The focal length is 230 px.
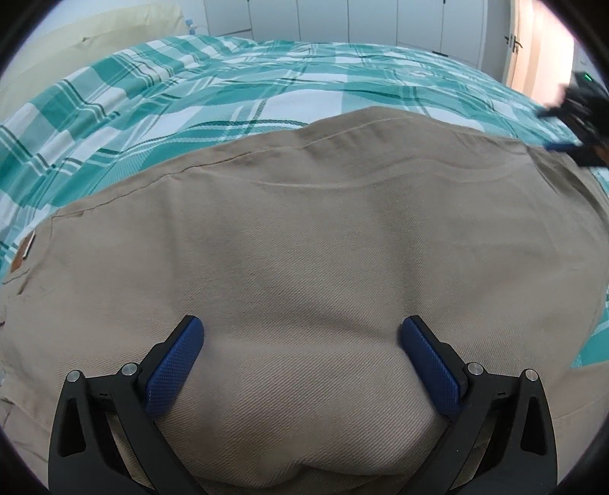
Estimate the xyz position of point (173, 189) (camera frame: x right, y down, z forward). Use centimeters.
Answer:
(-8.7, -4.3, 14.0)

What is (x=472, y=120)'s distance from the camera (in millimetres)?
209

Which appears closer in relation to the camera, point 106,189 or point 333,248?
point 333,248

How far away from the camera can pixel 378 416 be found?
0.06 meters

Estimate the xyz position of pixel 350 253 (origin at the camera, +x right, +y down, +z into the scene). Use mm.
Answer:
(23, 1, 111)

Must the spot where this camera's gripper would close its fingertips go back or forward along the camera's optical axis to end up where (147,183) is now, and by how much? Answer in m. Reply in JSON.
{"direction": "forward", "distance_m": 0.022}

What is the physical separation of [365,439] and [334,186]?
0.408 ft

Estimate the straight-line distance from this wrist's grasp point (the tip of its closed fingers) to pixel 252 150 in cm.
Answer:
12.1

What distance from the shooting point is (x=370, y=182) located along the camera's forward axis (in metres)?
0.13

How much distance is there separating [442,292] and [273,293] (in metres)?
0.08

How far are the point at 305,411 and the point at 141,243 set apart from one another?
0.402 feet

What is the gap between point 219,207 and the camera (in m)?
0.12

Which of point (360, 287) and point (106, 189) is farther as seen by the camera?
point (106, 189)

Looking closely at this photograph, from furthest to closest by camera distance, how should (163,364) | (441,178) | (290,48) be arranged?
(290,48) → (441,178) → (163,364)

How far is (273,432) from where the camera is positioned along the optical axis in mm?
64

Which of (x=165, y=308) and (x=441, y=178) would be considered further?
(x=441, y=178)

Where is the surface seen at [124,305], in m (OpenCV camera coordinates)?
(-0.094, 0.028, 0.096)

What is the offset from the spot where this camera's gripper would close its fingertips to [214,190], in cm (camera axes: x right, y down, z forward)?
(-5.3, -7.2, 0.3)

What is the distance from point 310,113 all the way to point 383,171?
115mm

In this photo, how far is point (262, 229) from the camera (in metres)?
0.12

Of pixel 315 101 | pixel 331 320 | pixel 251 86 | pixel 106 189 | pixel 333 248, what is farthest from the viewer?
pixel 251 86

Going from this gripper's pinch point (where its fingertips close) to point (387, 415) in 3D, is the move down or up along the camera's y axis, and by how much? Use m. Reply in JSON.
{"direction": "down", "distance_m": 0.021}

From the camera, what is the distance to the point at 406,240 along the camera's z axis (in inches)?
4.24

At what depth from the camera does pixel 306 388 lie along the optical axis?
0.245 feet

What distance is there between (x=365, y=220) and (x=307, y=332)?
63 mm

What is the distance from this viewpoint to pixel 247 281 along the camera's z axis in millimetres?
100

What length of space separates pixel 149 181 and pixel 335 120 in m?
0.16
